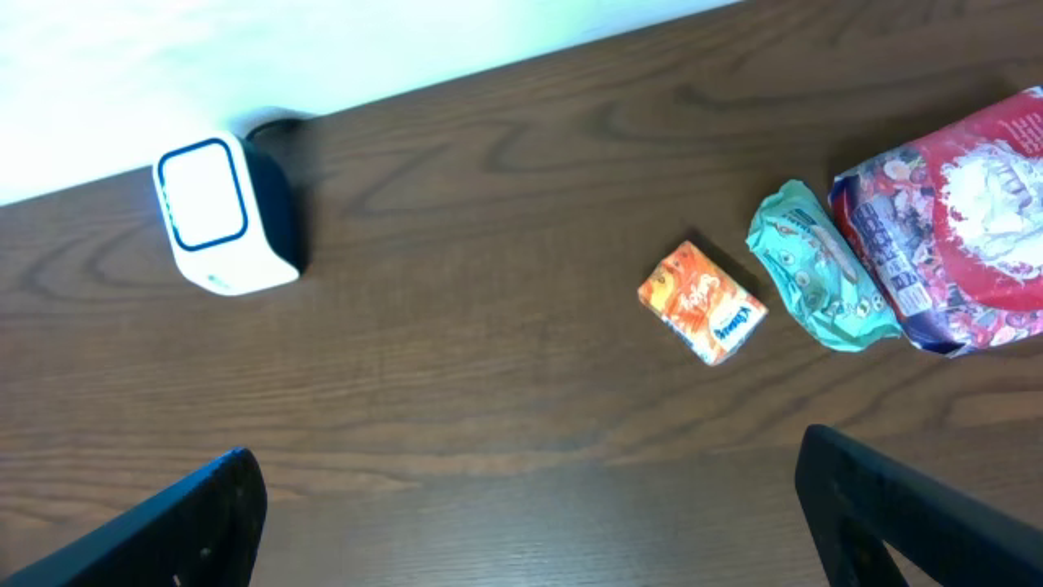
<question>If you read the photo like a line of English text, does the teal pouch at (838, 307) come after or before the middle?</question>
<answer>after</answer>
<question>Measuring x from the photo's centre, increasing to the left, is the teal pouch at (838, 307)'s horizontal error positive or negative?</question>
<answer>negative</answer>
